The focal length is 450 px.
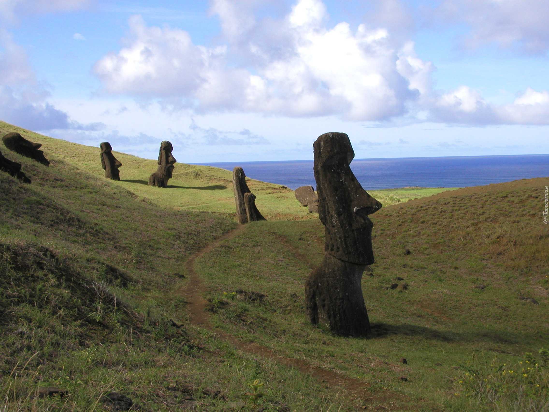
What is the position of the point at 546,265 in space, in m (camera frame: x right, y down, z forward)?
(10.58, 2.31, 17.56)

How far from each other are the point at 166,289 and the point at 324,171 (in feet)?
17.7

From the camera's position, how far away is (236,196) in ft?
89.5

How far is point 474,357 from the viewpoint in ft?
32.7

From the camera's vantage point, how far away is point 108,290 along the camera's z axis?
27.4 ft

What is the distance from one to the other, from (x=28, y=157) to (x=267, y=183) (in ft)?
68.0

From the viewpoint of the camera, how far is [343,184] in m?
12.0

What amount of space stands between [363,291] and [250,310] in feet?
19.5

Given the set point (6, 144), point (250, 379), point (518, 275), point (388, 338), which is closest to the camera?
point (250, 379)

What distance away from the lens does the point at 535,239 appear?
62.2 feet

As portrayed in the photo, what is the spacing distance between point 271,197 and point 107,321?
97.8ft

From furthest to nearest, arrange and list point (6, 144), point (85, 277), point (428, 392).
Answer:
point (6, 144) > point (85, 277) > point (428, 392)

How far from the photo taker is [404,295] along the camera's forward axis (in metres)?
15.8

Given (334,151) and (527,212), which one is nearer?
(334,151)

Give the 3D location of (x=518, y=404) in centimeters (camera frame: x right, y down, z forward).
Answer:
(301, 245, 560)

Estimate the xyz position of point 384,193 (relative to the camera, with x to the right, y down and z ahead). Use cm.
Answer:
(1502, -173, 6175)

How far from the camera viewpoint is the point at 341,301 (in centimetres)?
1170

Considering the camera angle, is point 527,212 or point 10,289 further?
point 527,212

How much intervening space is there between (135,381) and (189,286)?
8432 millimetres

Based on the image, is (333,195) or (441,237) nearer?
(333,195)

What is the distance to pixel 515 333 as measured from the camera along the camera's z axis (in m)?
12.5

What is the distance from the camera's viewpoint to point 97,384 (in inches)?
180

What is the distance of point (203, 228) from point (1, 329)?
17291mm
